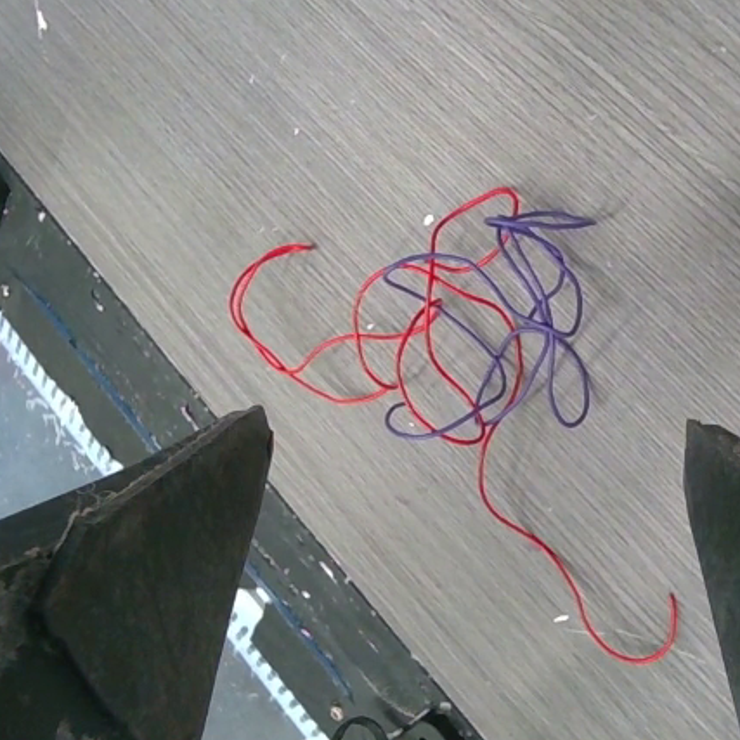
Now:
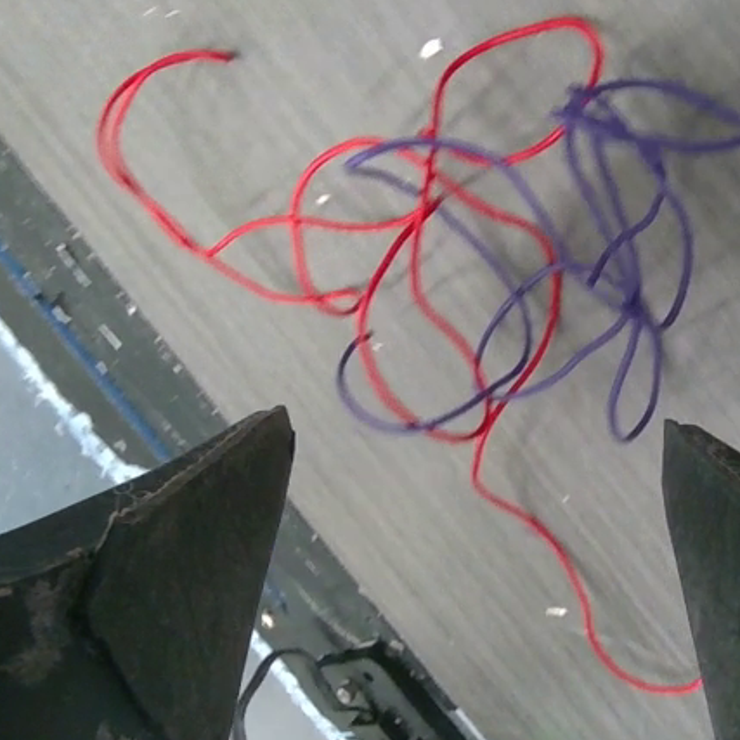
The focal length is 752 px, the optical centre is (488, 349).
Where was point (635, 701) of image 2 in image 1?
[633, 689]
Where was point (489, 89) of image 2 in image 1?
[463, 235]
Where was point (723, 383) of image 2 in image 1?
[627, 388]
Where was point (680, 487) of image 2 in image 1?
on the gripper
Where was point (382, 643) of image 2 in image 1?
[433, 708]
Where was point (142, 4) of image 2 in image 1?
[256, 227]
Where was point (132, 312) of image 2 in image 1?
hidden
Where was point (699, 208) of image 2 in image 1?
[586, 278]
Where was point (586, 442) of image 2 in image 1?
[555, 459]
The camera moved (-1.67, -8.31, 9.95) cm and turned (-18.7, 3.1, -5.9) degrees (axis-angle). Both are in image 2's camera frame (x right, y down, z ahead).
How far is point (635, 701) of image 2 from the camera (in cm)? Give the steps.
Same point in image 1: (633, 689)
Lens distortion: small
Corrected for the turn = (633, 689) rotated by (18.7, -3.1, 5.9) degrees = (560, 432)
Disparity in y = 432 - 701 = -269 px
Pixels from centre = 432 - 349 = 83 px
Depth = (focal length · move down - pixels from centre · move ahead) / disparity = (752 · (-8.31) - 83 · 9.95) / (-269) = (-6249.12 - 825.85) / (-269) = -7074.97 / (-269) = 26.3 cm
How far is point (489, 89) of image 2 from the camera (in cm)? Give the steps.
Same point in image 1: (463, 235)
Lens distortion: small
Corrected for the turn = (463, 235) rotated by (18.7, -3.1, 5.9) degrees = (444, -44)
Disparity in y = -44 - 89 = -133 px
Pixels from centre = -44 - 349 = -393 px
Depth = (focal length · move down - pixels from centre · move ahead) / disparity = (752 · (-8.31) - (-393) · 9.95) / (-133) = (-6249.12 - (-3910.35)) / (-133) = -2338.77 / (-133) = 17.6 cm
